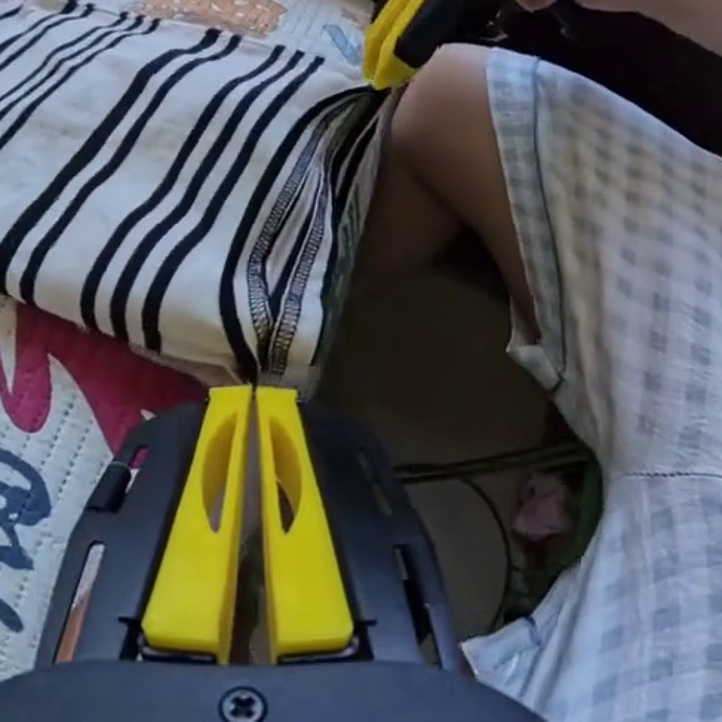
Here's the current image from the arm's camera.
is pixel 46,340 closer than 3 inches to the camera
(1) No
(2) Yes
1
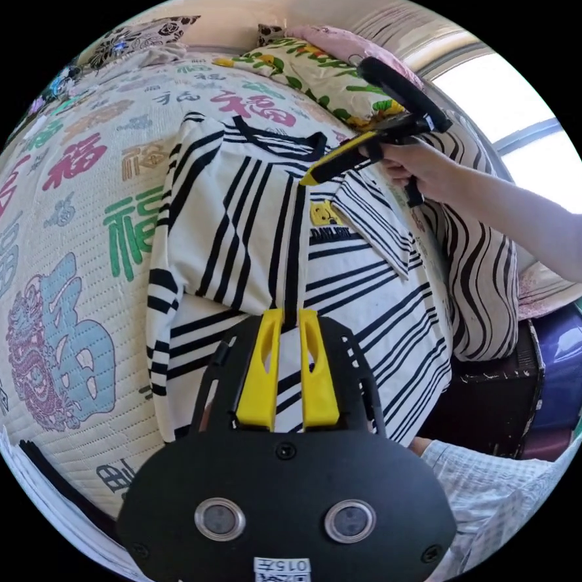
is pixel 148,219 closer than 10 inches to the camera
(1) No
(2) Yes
2
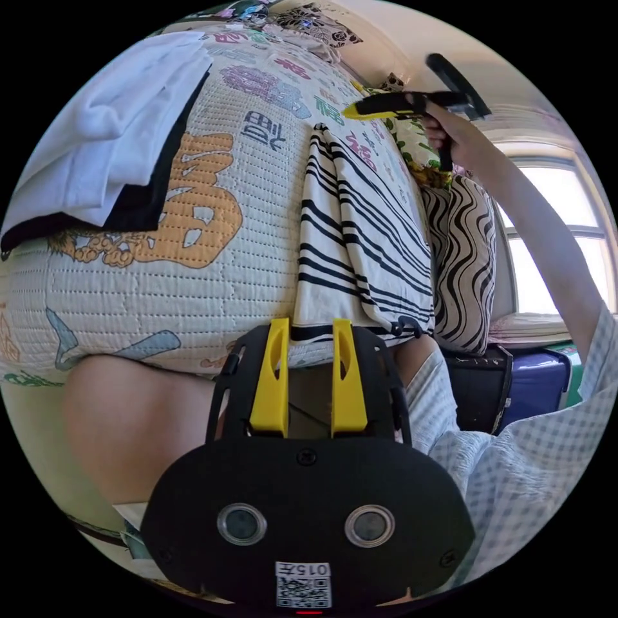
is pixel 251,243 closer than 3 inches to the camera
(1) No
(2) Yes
1
